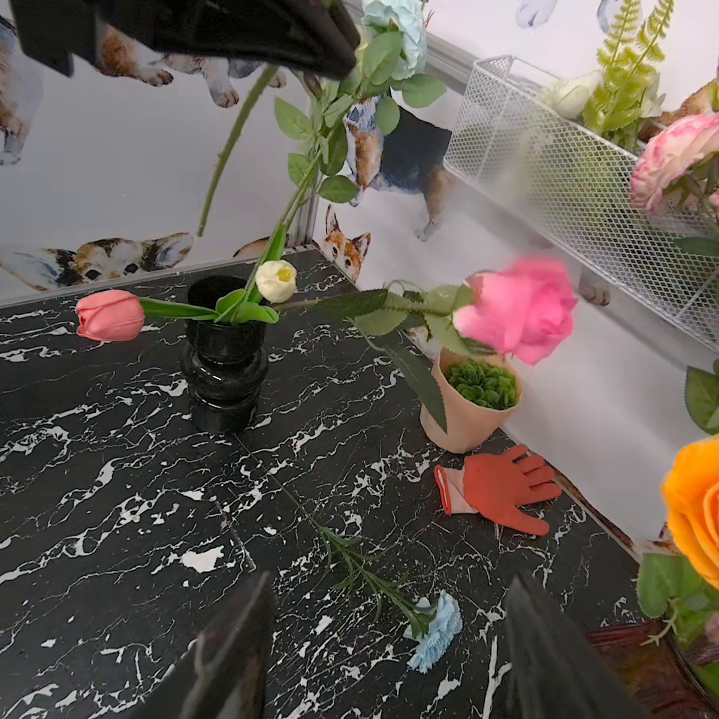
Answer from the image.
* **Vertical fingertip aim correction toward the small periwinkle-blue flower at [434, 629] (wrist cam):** down
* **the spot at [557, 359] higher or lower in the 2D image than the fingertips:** higher
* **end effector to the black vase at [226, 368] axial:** 35cm
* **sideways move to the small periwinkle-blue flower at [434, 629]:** right 4cm
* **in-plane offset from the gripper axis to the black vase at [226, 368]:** left 20cm, then down 13cm
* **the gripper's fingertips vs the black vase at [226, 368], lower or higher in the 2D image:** lower
